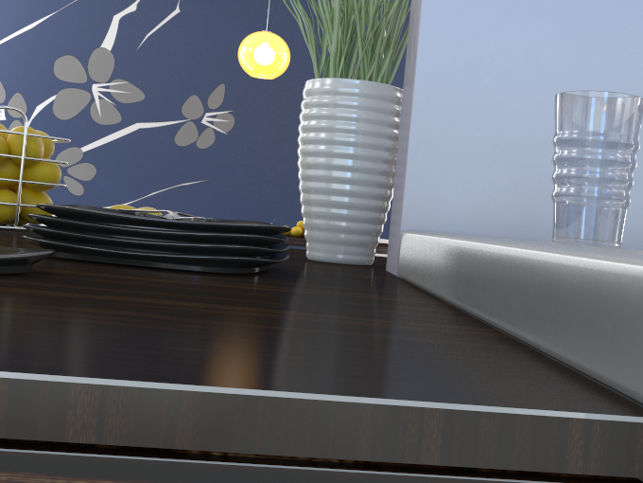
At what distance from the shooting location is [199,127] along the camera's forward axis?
729cm

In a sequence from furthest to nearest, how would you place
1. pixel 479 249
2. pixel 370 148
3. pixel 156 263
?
pixel 370 148, pixel 156 263, pixel 479 249

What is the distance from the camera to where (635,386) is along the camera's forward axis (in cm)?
30

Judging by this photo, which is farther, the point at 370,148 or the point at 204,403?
the point at 370,148

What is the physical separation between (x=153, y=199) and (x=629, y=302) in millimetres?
7159

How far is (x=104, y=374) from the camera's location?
0.28 meters

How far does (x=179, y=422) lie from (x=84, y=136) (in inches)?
288

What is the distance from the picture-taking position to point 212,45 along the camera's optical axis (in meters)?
7.28

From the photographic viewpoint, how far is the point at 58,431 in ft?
0.88

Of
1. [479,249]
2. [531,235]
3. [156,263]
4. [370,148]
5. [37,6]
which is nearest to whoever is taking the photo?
[479,249]

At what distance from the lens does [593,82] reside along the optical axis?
984mm

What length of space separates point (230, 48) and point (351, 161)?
21.1 feet

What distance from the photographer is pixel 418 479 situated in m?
0.27

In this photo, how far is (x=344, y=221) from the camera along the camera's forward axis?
3.68 ft

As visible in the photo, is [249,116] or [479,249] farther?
[249,116]

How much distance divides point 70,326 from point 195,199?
23.0ft

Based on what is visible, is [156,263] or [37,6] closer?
[156,263]

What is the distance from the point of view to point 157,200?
287 inches

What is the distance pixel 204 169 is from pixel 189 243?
667 centimetres

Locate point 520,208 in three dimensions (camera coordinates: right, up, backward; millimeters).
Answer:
(237, 39, -984)

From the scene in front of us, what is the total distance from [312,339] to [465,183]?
0.62 meters

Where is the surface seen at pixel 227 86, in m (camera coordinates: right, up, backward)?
(-0.81, 1.34, -7.29)

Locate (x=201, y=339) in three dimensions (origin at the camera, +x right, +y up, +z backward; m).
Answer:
(-0.05, -0.04, -0.37)
